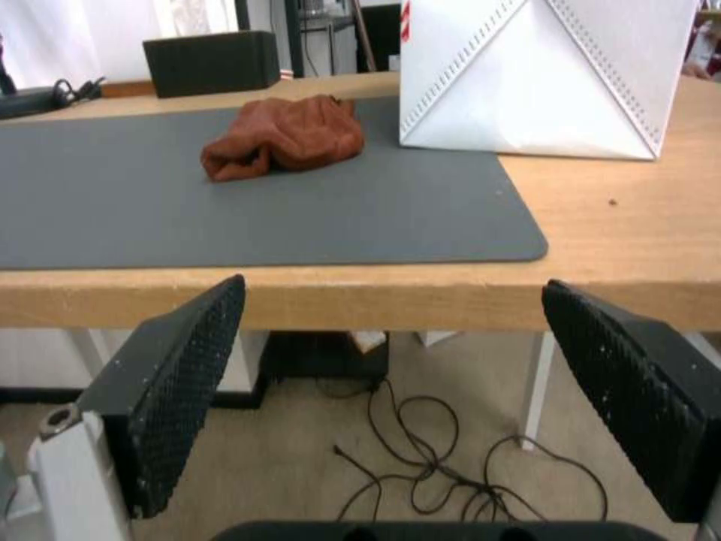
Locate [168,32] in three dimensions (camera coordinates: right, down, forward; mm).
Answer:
(-405, -387, 763)

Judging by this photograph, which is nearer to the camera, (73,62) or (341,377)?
(73,62)

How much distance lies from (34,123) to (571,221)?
2.600 feet

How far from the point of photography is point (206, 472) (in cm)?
104.9

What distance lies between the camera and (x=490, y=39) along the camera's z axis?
0.28 metres

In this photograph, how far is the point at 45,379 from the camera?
48.99 inches

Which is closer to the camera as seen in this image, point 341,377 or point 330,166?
point 330,166

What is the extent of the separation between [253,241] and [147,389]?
15.1cm

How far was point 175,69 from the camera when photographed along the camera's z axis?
0.70 m

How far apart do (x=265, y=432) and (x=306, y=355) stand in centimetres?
21.8

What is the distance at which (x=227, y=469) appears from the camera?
1049 millimetres

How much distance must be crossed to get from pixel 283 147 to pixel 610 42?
0.25 m

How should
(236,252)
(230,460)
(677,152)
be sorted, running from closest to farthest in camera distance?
(236,252)
(677,152)
(230,460)

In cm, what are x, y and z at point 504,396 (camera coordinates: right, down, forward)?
(44.1, 27.4, 112.8)

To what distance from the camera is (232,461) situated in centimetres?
106.7

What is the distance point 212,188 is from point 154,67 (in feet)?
1.81

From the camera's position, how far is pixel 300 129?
1.093ft

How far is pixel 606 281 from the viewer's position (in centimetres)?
16.8

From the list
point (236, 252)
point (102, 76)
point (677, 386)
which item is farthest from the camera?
point (102, 76)

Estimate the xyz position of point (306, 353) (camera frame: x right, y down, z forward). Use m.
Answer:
(-0.184, 0.191, 1.227)

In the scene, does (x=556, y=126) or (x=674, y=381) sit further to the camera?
(x=556, y=126)

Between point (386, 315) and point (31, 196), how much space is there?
1.080 feet

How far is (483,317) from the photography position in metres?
0.18
